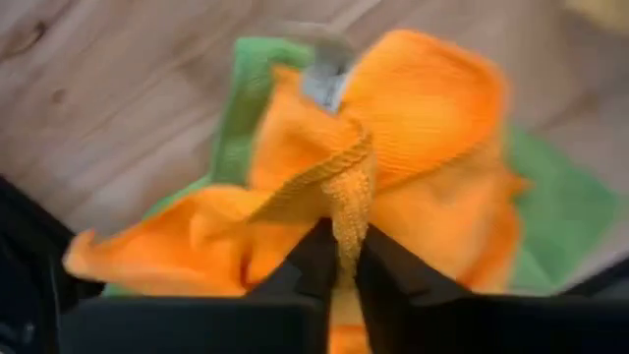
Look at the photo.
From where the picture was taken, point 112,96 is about 6.5 in away.
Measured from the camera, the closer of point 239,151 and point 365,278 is point 365,278.
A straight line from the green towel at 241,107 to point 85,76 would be 3.1 in long.
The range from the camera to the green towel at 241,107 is 6.5 in.
